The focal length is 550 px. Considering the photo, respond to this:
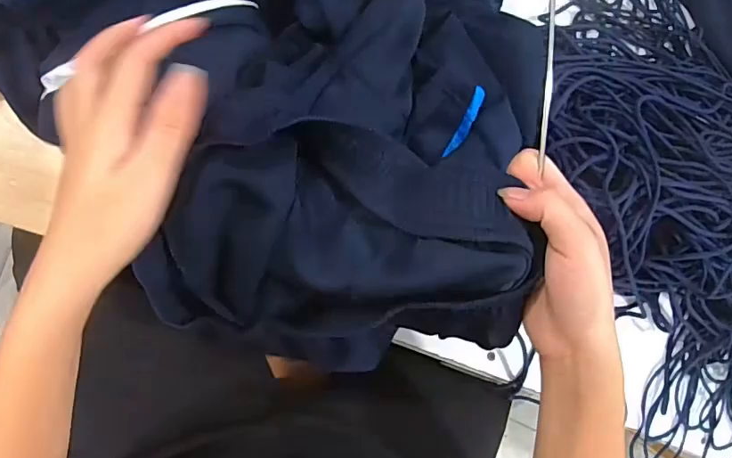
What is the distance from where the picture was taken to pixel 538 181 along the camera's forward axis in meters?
0.306

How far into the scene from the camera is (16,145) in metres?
0.408

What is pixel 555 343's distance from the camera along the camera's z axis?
309 millimetres

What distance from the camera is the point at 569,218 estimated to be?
28.0 centimetres

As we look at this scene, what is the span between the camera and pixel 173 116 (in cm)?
24.0

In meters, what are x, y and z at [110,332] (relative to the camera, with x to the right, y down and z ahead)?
(-0.247, 0.097, 0.486)

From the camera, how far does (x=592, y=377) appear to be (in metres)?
0.301

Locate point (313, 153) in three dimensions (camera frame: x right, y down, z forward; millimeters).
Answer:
(-34, -52, 372)

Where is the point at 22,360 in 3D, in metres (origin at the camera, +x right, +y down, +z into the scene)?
(-0.165, 0.059, 0.223)

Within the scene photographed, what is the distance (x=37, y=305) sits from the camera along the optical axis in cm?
22.6

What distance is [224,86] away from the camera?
35.5cm

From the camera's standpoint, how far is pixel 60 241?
230 mm
